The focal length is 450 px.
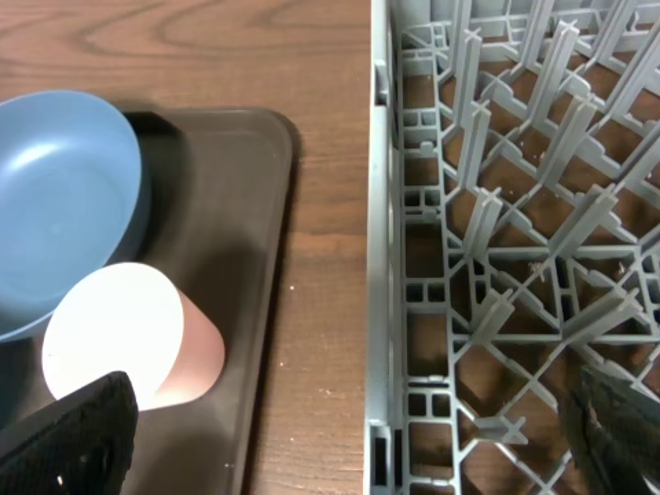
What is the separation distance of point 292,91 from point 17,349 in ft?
0.958

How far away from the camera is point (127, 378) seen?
0.309 ft

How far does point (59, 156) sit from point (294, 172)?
20.7 cm

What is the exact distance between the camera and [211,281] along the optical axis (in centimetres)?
32.5

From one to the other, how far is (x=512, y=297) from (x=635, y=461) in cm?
19.8

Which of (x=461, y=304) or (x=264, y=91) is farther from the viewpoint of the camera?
(x=264, y=91)

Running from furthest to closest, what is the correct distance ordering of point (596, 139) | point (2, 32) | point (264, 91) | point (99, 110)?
point (2, 32) > point (264, 91) > point (99, 110) > point (596, 139)

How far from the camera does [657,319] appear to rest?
25.5 cm

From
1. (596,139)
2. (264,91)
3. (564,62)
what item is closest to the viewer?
(564,62)

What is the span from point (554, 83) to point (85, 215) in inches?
14.16

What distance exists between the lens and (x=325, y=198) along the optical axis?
337mm

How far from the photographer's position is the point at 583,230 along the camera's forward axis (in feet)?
0.776

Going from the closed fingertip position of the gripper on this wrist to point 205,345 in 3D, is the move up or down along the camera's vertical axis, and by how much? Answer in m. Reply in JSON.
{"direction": "down", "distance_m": 0.023}

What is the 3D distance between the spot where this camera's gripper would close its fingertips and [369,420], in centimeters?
9.0

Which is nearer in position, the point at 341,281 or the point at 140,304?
the point at 140,304

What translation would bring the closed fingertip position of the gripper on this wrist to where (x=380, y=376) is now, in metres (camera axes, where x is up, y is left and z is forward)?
(-0.018, -0.018, 0.088)

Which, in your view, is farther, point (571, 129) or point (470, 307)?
point (470, 307)

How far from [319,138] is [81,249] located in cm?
20.6

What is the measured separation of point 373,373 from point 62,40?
18.98 inches

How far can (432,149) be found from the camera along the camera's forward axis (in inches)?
12.61

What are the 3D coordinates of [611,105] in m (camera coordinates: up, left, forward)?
(0.100, -0.197, 0.304)

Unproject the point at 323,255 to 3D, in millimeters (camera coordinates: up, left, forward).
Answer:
(-5, 4, 319)

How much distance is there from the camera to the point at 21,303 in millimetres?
342

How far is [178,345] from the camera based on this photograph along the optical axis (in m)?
0.219

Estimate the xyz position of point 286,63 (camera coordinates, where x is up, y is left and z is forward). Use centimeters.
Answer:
(16.3, 3.8, 39.6)

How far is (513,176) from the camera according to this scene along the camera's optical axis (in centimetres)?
31.1

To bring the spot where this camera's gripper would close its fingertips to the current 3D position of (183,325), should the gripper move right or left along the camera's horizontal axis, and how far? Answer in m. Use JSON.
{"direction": "left", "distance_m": 0.075}
